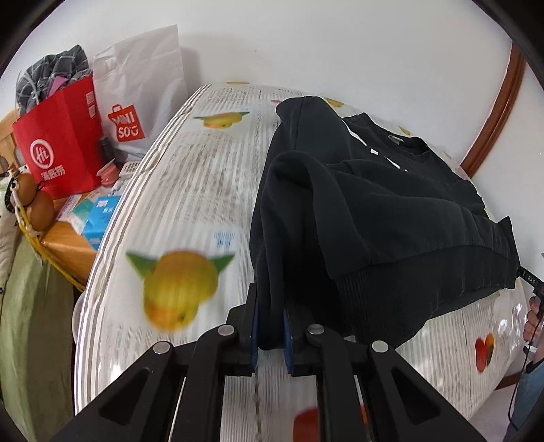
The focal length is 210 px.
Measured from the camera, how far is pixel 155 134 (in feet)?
1.284

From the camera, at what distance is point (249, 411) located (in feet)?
0.321

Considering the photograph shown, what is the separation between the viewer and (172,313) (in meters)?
0.127

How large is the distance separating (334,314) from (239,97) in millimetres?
412

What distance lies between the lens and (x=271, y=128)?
0.291m

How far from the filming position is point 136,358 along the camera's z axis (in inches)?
3.98

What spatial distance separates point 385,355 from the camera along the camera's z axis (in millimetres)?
57

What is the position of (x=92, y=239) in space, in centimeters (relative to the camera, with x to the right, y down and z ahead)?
(-31.3, 0.8, 27.7)

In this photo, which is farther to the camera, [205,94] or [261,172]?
[205,94]

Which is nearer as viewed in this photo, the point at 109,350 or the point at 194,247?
the point at 109,350

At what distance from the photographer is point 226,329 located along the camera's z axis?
75 millimetres

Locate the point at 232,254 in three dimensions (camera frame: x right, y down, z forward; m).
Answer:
(-0.028, 0.015, 0.164)

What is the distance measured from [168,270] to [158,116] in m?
0.412

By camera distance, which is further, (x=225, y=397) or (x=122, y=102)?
(x=122, y=102)

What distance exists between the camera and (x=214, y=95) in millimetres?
344

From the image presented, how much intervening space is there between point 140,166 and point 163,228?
111mm

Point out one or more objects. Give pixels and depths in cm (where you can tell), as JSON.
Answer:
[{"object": "black sweatshirt", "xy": [381, 218]}, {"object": "fruit-print tablecloth", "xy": [190, 190], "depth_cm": 19.4}]

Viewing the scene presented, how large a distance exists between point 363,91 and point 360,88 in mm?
15
